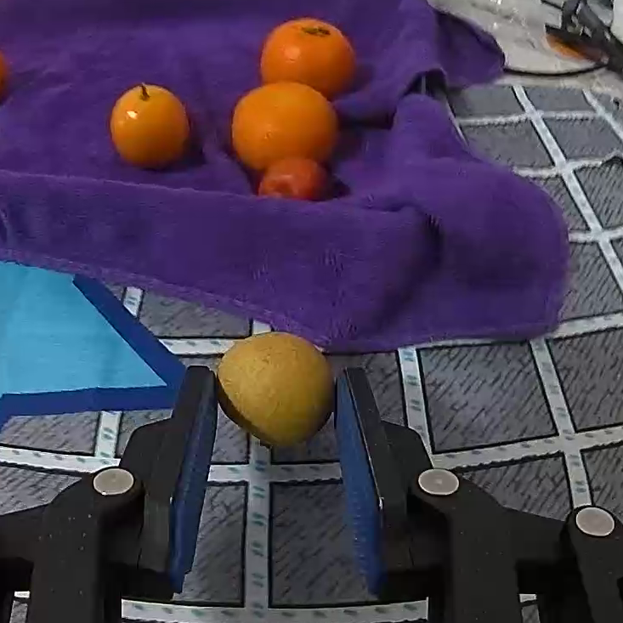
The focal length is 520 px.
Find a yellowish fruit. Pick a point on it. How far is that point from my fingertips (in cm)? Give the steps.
Where the fingertips would meet: pixel (279, 393), depth ≈ 12.9 cm
Yellowish fruit: pixel (276, 378), depth ≈ 10.9 cm
Ahead = object depth − fingertip depth = 10.9 − 12.9 = -2.0 cm
Right of the fingertips ≈ -0.1 cm
Down from the fingertips ≈ -0.9 cm
Straight-line distance = √(ahead² + right² + down²) = √((-2.0)² + (-0.1)² + (-0.9)²) = 2.2 cm
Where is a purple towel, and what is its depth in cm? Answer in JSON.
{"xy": [433, 240], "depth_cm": 13.7}
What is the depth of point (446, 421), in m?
0.132
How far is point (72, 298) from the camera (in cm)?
16.7
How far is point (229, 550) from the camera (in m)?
0.111
